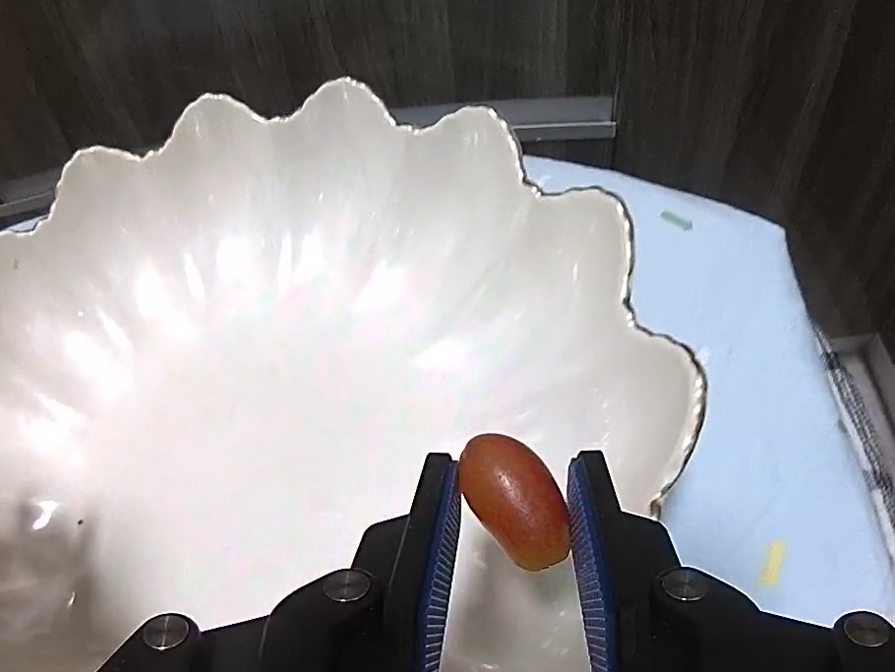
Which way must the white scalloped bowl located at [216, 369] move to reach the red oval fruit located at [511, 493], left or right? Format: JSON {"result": "right"}
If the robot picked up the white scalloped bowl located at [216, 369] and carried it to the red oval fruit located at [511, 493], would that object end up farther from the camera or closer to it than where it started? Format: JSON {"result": "closer"}
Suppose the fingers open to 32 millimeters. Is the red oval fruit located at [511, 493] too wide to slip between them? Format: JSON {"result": false}
